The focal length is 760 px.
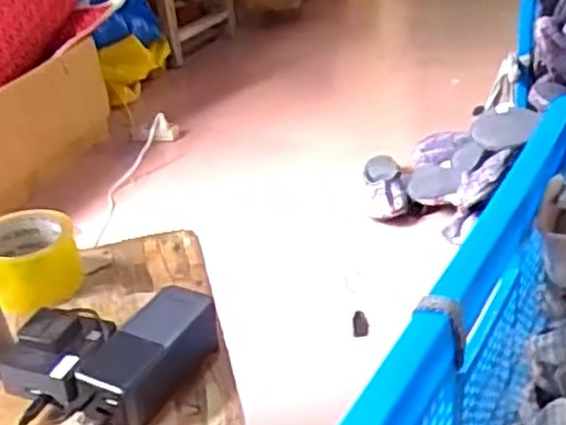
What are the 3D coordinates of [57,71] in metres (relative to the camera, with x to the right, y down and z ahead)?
(-0.606, -0.378, 2.022)

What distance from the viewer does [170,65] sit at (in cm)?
282.1

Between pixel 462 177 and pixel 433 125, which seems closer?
pixel 462 177

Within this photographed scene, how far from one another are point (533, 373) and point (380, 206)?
817mm

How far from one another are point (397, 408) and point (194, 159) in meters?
1.629

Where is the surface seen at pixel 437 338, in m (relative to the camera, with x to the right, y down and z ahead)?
(0.105, 0.085, 0.516)

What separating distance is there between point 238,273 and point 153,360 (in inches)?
44.26

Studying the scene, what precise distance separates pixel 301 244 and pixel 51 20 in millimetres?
974

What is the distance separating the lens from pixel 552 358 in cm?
75.6

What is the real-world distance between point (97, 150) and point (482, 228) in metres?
1.611

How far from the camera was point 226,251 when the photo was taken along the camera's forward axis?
5.884 ft

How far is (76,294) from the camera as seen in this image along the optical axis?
2.533ft

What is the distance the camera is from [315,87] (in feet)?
8.047

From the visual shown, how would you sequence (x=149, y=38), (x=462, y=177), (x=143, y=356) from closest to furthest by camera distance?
1. (x=143, y=356)
2. (x=462, y=177)
3. (x=149, y=38)

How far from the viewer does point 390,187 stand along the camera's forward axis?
1619 mm

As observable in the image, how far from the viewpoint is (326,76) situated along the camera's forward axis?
2.482 m

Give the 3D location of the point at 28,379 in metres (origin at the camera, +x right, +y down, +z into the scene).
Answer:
(-0.208, 0.137, 0.624)

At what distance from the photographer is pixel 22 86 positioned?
1.886 m

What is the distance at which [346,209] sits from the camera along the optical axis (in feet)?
5.545

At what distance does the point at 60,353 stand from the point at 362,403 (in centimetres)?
29.1

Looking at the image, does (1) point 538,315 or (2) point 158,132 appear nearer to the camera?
(1) point 538,315

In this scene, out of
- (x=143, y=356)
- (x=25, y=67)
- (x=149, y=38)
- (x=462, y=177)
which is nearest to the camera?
(x=143, y=356)

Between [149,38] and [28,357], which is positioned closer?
[28,357]
